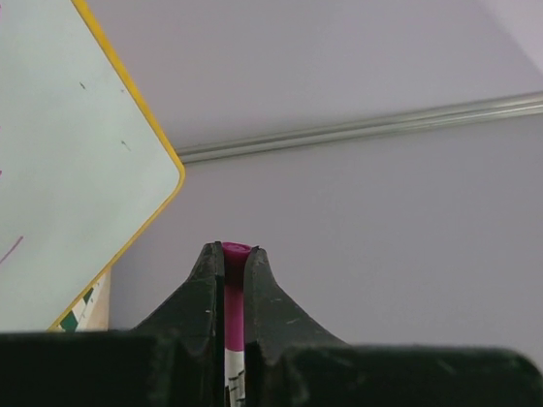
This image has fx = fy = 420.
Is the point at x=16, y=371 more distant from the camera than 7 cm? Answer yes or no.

no

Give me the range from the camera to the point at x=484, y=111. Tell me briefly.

About 84.5 cm.

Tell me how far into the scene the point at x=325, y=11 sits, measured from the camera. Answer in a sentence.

The camera is 61.3 cm from the point at x=325, y=11.

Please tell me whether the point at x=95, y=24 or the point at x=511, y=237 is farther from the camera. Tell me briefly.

Probably the point at x=511, y=237.

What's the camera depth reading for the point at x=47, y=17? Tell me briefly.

Approximately 19.6 cm.

